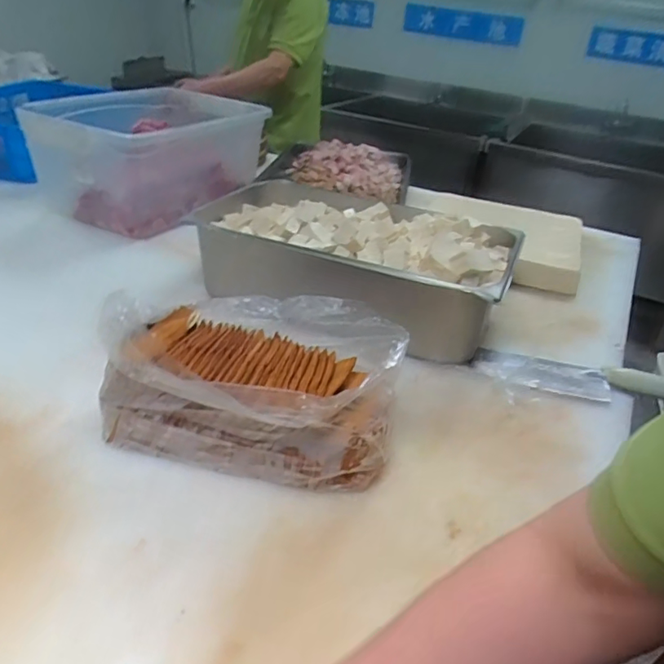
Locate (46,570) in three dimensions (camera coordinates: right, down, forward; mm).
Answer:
(-257, 216, 509)

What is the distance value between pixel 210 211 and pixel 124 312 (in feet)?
1.326

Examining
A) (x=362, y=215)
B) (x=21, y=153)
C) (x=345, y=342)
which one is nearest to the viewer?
(x=345, y=342)

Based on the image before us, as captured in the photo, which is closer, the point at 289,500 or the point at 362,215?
the point at 289,500

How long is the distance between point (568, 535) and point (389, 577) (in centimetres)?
25.6

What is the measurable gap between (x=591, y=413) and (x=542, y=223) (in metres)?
0.638

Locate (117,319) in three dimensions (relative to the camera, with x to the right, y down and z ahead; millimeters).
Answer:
(-222, -13, 583)

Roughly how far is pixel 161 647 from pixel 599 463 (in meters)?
0.528

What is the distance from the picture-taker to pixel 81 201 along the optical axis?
118.1 centimetres

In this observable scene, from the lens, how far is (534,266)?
1.082 metres

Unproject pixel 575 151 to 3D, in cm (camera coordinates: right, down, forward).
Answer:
(99.7, -74.0, 230.6)

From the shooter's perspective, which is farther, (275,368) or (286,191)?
(286,191)

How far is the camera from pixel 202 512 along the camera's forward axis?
1.915ft

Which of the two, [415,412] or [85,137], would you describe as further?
[85,137]

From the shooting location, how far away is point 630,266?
122.4 cm

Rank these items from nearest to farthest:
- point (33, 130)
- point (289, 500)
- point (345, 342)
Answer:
point (289, 500), point (345, 342), point (33, 130)

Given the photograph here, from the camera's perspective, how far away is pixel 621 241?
1348mm

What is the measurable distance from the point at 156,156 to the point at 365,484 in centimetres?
77.5

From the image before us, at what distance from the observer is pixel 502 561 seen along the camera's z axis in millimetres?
316

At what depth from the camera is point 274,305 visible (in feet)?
2.257

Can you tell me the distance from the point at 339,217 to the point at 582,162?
175.7 cm

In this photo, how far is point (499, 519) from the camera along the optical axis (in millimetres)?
601

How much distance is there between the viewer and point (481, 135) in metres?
2.349
